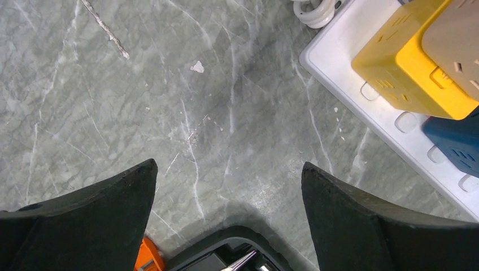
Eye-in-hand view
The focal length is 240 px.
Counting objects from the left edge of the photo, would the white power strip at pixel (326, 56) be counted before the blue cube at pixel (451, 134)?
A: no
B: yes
B
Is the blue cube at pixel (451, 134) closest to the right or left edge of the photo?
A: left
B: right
B
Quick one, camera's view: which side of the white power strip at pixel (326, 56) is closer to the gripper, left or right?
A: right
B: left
B
